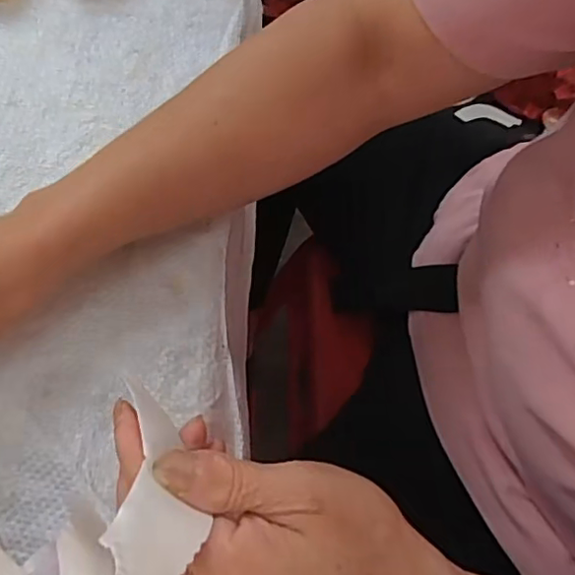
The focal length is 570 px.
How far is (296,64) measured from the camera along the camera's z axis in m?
0.26

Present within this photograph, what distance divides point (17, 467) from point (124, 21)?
278 millimetres

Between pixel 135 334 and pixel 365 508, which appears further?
pixel 135 334

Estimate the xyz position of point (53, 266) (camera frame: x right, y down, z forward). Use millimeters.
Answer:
(-104, -9, 245)

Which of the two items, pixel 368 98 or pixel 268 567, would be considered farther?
pixel 368 98

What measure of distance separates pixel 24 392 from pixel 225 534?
12.3 centimetres

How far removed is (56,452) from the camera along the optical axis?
26.4 centimetres

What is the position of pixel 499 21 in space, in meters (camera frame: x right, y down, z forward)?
(0.085, -0.109, 0.235)

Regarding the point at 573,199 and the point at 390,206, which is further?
the point at 390,206

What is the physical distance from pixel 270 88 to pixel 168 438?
0.16 m

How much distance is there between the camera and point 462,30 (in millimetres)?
241

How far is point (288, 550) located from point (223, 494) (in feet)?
0.09

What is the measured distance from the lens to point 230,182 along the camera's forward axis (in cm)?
27.7

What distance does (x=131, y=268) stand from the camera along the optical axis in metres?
0.30

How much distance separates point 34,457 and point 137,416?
66 mm

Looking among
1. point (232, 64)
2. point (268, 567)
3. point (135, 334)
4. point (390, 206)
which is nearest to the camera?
point (268, 567)

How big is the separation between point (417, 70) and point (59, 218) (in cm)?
18.0

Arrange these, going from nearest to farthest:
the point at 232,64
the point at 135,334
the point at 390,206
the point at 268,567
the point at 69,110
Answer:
the point at 268,567 < the point at 232,64 < the point at 135,334 < the point at 69,110 < the point at 390,206

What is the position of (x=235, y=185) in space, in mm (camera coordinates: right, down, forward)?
(-26, -51, 280)

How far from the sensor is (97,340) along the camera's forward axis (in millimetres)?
284

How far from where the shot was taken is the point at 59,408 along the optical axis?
27.1 cm

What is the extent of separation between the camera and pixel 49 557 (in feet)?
0.81

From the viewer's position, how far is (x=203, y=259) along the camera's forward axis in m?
0.31
